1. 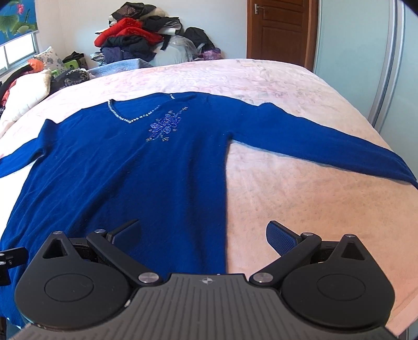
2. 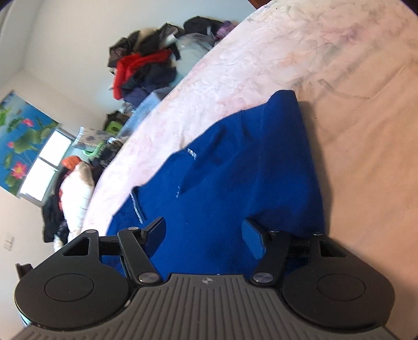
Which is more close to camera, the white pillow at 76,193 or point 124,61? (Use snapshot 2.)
The white pillow at 76,193.
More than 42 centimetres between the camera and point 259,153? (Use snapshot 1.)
No.
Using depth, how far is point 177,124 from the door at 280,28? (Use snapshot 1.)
239.2 centimetres.
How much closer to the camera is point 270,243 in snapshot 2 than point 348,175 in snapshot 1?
17.1 centimetres.
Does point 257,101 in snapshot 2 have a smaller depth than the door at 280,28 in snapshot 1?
Yes.
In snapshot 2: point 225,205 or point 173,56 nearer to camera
Point 225,205.
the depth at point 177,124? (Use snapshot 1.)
35.9 centimetres.
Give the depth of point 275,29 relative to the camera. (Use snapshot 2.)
27.3 centimetres.
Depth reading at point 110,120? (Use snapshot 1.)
40.0 centimetres.
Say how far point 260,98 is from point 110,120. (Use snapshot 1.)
36.4 centimetres.
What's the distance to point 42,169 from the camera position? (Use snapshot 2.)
182.3 centimetres.
